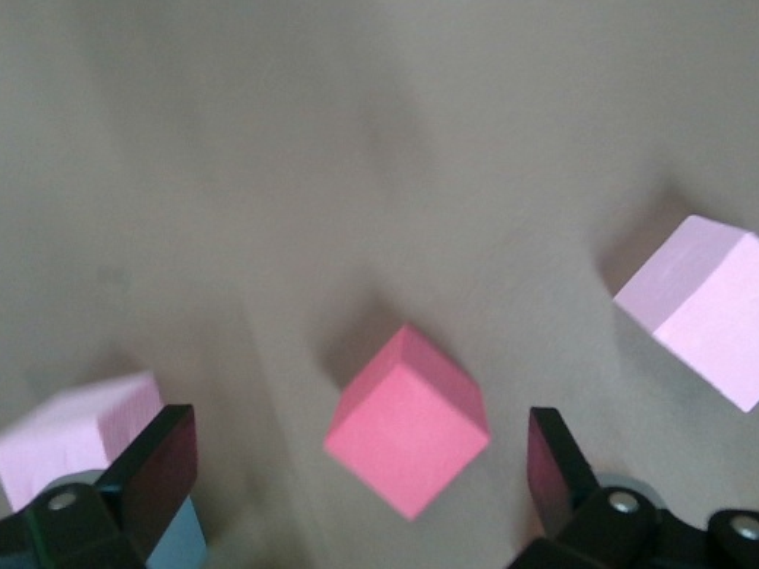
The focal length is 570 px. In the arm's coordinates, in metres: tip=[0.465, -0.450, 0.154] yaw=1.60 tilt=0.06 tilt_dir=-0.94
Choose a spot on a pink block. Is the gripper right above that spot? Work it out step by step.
Pink block: pixel (715, 295)
Spot straight below the gripper: (392, 299)
Offset right in the picture ≈ 0.149 m
Offset up in the picture ≈ 0.018 m
Picture right, in the arm's axes = (cos(yaw), sin(yaw)) = (cos(1.60), sin(1.60)) = (-0.029, 1.000)
Picture up, in the arm's axes = (-sin(yaw), cos(yaw)) = (-1.000, -0.029)
Move = offset right × picture right + offset up × picture up = 0.149 × (-0.029, 1.000) + 0.018 × (-1.000, -0.029) = (-0.022, 0.148) m
New position = tip + move = (0.465, -0.450) + (-0.022, 0.148) = (0.443, -0.302) m
Length of the move = √((-0.022)² + 0.148²) = 0.150 m
Lined up (within 0.02 m)? 0.150 ≥ 0.02, so no
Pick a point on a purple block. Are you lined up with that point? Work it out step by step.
Purple block: pixel (79, 431)
Spot straight below the gripper: (392, 299)
Offset right in the picture ≈ -0.156 m
Offset up in the picture ≈ -0.052 m
Picture right, in the arm's axes = (cos(yaw), sin(yaw)) = (cos(1.60), sin(1.60)) = (-0.029, 1.000)
Picture up, in the arm's axes = (-sin(yaw), cos(yaw)) = (-1.000, -0.029)
Move = offset right × picture right + offset up × picture up = -0.156 × (-0.029, 1.000) + (-0.052) × (-1.000, -0.029) = (0.057, -0.154) m
New position = tip + move = (0.465, -0.450) + (0.057, -0.154) = (0.522, -0.604) m
Length of the move = √(0.057² + (-0.154)²) = 0.164 m
Lined up (within 0.02 m)? 0.164 ≥ 0.02, so no
